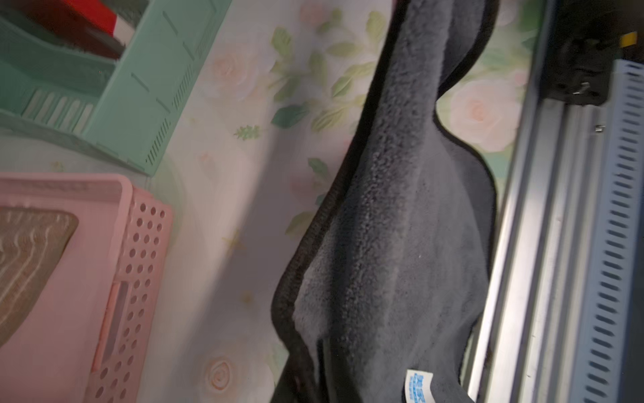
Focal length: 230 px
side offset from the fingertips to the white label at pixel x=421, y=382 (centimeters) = right 9.1
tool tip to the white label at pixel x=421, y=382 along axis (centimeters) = 4.9
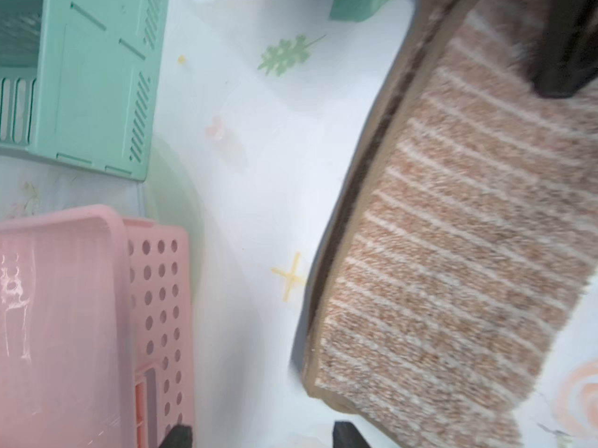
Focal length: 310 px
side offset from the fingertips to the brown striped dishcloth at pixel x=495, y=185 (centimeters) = right 12.5
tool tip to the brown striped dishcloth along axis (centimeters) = 10.3
